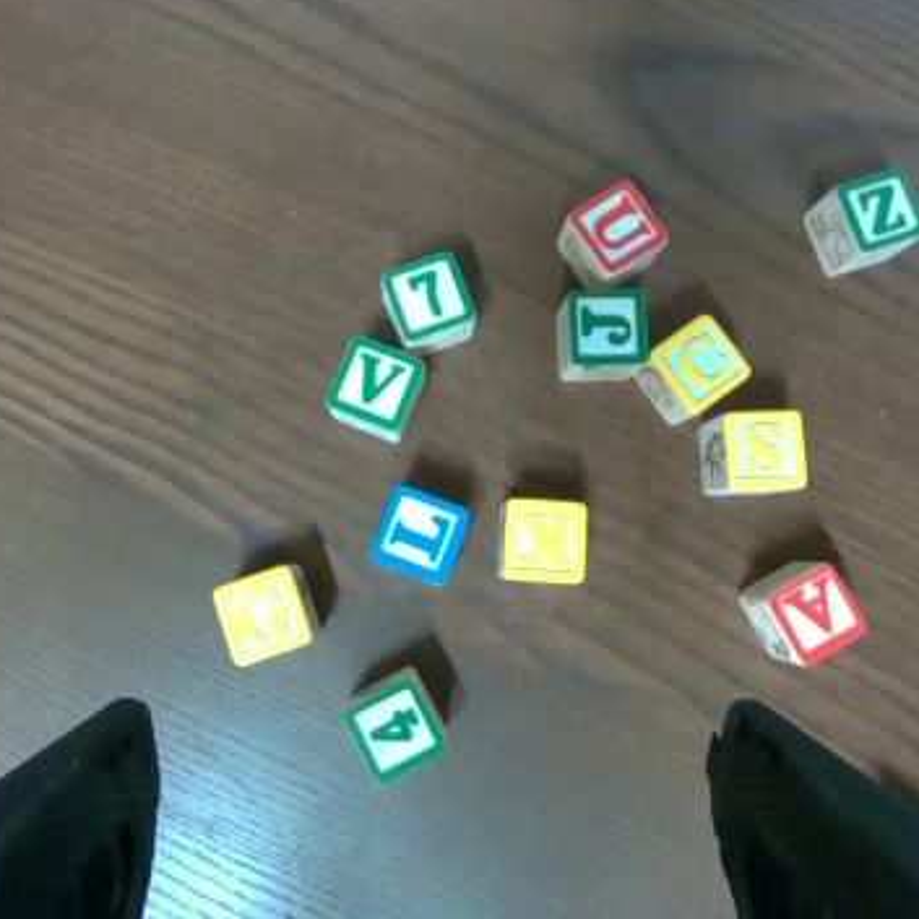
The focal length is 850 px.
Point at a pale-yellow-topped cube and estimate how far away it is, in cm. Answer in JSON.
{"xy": [269, 618], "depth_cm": 31.1}
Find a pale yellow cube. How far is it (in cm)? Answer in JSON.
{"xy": [753, 462], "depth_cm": 32.1}
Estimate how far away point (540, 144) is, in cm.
36.6
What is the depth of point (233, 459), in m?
0.348
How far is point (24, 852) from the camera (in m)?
0.066
